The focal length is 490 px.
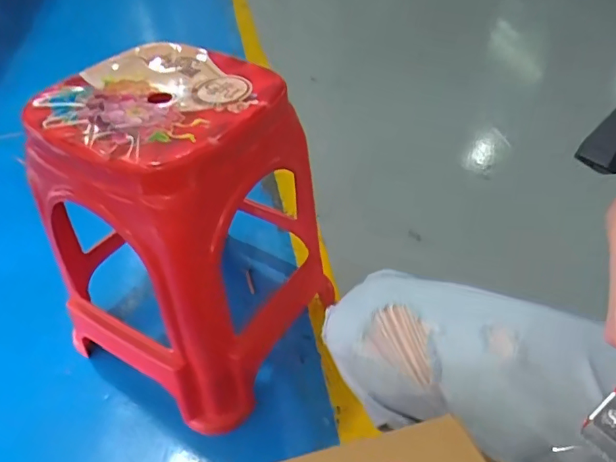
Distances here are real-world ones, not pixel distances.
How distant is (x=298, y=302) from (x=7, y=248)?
61.3cm

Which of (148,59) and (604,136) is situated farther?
(148,59)

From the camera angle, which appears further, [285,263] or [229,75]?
[285,263]

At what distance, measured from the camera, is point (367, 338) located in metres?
0.532

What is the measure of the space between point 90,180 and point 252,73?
0.257m

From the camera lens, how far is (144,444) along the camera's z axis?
805 mm

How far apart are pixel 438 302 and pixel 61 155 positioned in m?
0.476

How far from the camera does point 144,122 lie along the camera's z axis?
61.1cm

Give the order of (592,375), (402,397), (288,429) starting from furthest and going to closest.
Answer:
1. (288,429)
2. (402,397)
3. (592,375)

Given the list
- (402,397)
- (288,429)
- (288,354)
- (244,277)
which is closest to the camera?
(402,397)

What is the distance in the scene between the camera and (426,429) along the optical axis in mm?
431

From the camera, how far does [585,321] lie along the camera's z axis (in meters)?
0.508

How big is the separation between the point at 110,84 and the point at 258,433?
579 millimetres

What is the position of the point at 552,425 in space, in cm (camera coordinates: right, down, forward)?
(23.3, 18.5, 47.0)

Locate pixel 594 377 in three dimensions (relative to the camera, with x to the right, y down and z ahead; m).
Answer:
(0.273, 0.140, 0.472)

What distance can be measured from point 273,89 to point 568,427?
0.514 metres

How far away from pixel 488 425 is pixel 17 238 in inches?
37.98

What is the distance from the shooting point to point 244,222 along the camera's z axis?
1143 mm

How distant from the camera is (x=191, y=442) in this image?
0.804 m

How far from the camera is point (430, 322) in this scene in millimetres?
514

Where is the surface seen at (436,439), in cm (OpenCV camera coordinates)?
(10.9, 17.6, 41.7)

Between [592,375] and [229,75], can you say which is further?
[229,75]

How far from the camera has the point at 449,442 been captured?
410 millimetres
